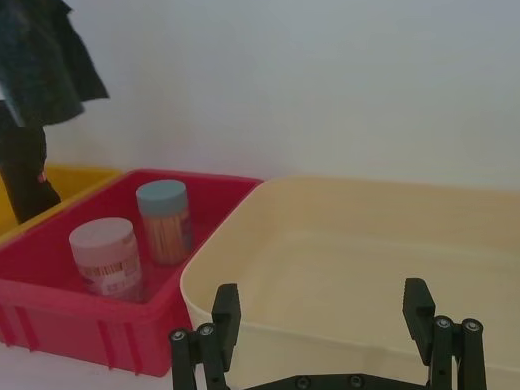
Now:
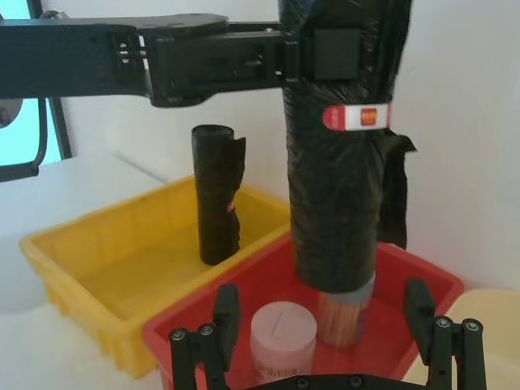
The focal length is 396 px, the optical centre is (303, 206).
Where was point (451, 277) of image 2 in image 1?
[252, 179]
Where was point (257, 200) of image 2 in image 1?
[74, 172]
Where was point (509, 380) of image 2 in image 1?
[317, 246]
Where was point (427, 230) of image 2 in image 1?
[227, 151]
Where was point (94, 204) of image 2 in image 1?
out of view
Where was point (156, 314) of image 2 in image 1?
out of view
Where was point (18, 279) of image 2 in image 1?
out of view
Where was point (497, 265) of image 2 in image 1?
[284, 160]
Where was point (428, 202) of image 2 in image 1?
[219, 126]
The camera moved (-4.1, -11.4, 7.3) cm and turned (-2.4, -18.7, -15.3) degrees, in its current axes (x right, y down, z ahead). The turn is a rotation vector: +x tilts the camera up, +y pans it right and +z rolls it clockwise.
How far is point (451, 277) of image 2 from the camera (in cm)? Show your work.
Same point in image 1: (252, 179)
Lens distortion: small
Without the rotation = (252, 179) rotated by (2.4, 18.7, 15.3) degrees = (393, 167)
Parallax in y = 167 − 277 = -110 px
Pixels from centre = 167 − 206 = -39 px
Depth = (focal length × move down − pixels from centre × move ahead) / parallax = (396 × (-11.4) − (-39) × 7.3) / (-110) = (-4514.4 − (-284.7)) / (-110) = -4229.7 / (-110) = 38.5 cm
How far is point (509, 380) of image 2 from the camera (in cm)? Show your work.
Same point in image 1: (317, 246)
Lens distortion: small
Without the rotation = (317, 246) rotated by (2.4, 18.7, 15.3) degrees = (441, 252)
Parallax in y = 252 − 380 = -128 px
Pixels from centre = 252 − 206 = 46 px
Depth = (focal length × move down − pixels from centre × move ahead) / parallax = (396 × (-11.4) − 46 × 7.3) / (-128) = (-4514.4 − 335.8) / (-128) = -4850.2 / (-128) = 37.9 cm
